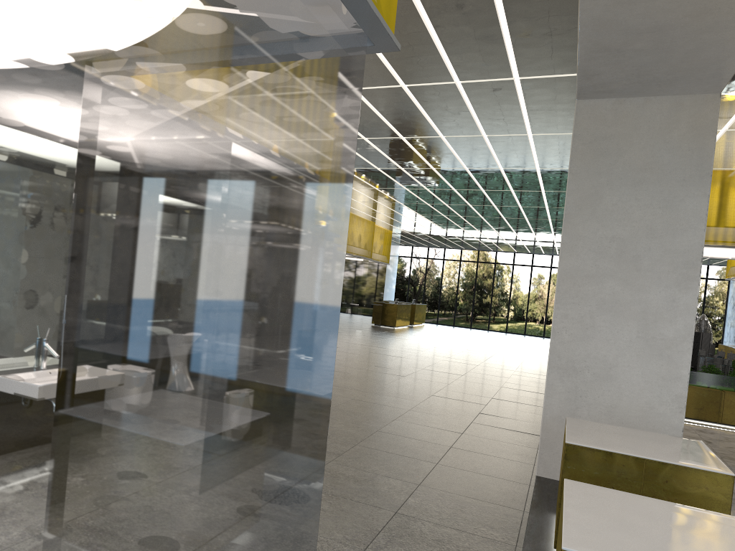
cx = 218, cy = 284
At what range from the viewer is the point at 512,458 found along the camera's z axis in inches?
376

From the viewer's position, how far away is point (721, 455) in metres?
11.3

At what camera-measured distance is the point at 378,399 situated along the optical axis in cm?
1346

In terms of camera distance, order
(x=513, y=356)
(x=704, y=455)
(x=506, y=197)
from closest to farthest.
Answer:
(x=704, y=455) → (x=506, y=197) → (x=513, y=356)

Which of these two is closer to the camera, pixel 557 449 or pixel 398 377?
pixel 557 449

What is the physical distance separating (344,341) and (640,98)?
1827cm

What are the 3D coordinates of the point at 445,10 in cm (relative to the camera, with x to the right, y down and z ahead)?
(277, -334, 746)

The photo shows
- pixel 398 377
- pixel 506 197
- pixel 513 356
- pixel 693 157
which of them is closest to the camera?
pixel 693 157

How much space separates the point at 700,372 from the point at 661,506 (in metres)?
13.5

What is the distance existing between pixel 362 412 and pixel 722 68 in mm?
7591

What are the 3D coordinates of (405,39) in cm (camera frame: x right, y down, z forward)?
(258, -338, 843)

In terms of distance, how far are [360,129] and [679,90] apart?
21.0 feet

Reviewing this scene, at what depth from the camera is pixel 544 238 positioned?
108 ft

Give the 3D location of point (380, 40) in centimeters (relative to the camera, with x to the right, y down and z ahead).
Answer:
(92, -138, 347)

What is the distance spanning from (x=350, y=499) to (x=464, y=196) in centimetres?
1708

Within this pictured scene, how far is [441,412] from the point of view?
12704mm

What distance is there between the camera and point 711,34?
6235 mm

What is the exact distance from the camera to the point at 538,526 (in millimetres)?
6783

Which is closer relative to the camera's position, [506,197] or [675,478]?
[675,478]

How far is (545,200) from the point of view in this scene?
20911 mm

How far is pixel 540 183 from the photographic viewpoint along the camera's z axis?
17974mm

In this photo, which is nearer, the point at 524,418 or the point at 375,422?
the point at 375,422

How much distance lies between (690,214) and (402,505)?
5.40 metres
